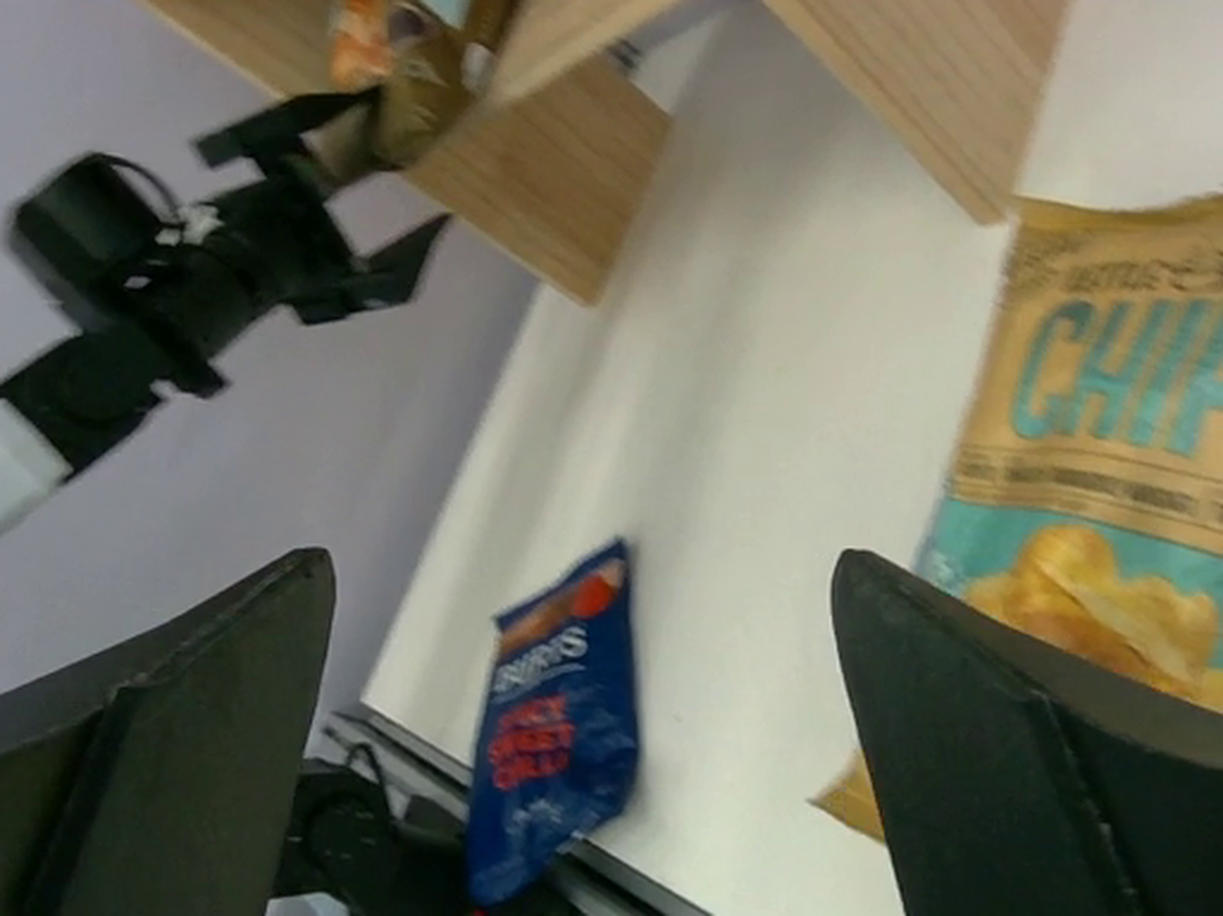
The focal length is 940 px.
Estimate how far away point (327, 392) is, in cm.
83.7
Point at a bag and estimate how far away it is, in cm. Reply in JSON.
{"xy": [556, 764], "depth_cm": 52.3}
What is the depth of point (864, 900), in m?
0.379
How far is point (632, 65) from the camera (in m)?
0.989
